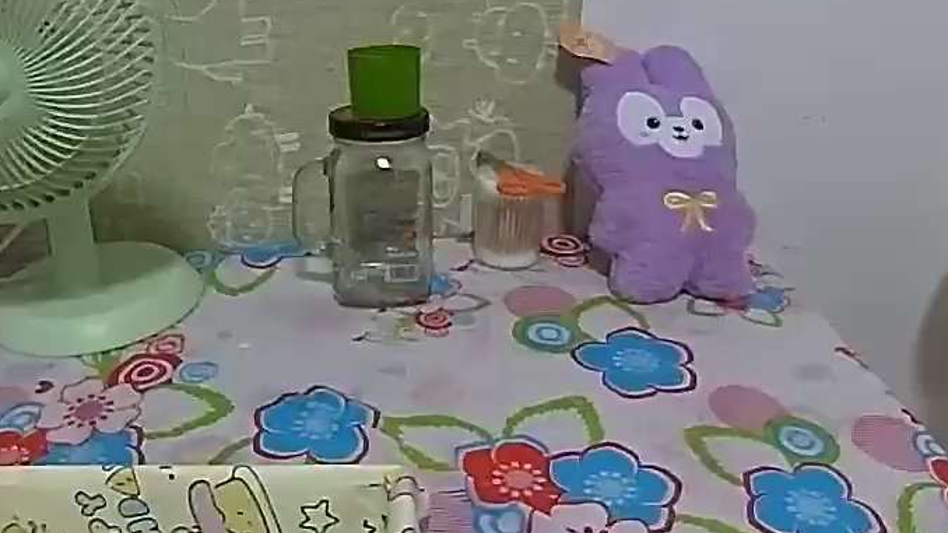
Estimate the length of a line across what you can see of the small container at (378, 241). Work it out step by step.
Actual size ~ 19.0 cm
Opposite edges: (360, 48), (363, 307)
Size in pixels = sqrt((363 - 360)**2 + (307 - 48)**2) = 259 px
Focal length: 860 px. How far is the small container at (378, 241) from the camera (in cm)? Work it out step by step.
Depth = focal length * actual size / size in pixels = 860 * 19.0 / 259 = 63.1 cm
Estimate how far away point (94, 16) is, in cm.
45.2
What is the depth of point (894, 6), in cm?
67.5
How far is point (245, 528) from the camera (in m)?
0.314
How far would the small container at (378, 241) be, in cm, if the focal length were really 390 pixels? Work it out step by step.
Depth = focal length * actual size / size in pixels = 390 * 19.0 / 259 = 28.6 cm
